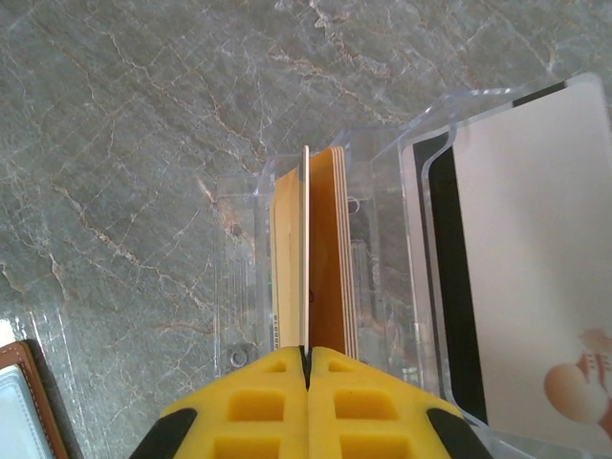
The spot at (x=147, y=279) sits 0.180 m from the camera.
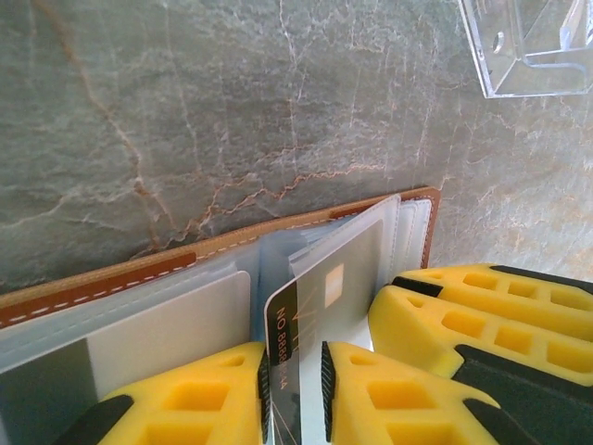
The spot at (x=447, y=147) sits 0.137 m from the camera.
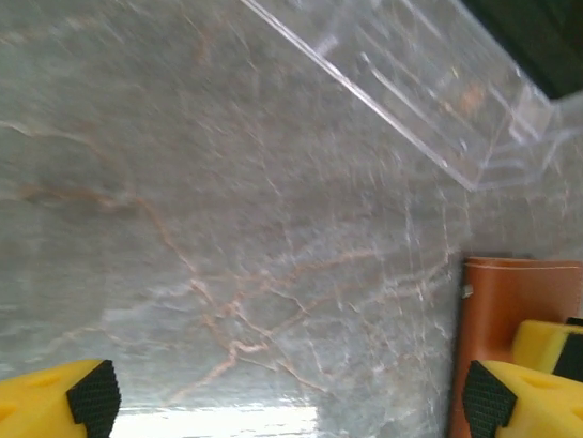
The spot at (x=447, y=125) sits 0.188 m from the camera.
